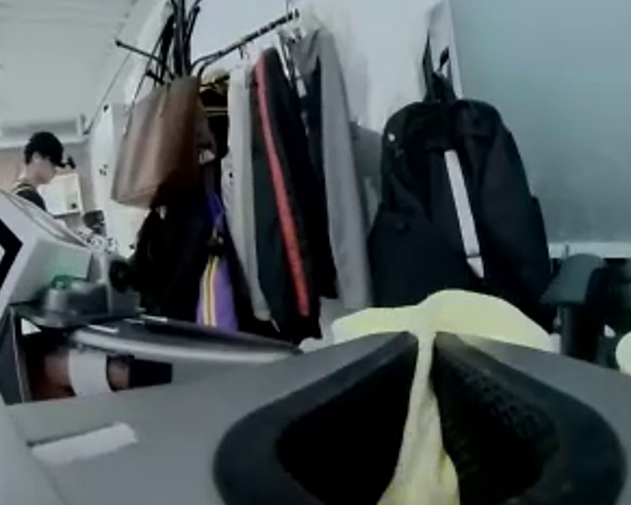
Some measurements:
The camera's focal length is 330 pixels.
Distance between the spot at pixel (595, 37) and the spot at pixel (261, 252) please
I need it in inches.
45.2
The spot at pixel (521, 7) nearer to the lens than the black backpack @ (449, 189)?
Nope.
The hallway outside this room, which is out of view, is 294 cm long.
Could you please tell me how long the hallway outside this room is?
294 cm
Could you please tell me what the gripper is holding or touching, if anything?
The gripper is holding a pale yellow, soft-looking piece of fabric between its black fingers.
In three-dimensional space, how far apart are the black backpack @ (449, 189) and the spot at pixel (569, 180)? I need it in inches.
23.8
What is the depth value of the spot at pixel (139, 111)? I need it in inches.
32.6
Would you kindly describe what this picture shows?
A gripper with black fingers holds pale yellow fabric over a grey surface, with clothes and bags hanging on a rack, a black backpack against the wall, and a person in a dark cap in the background at left.
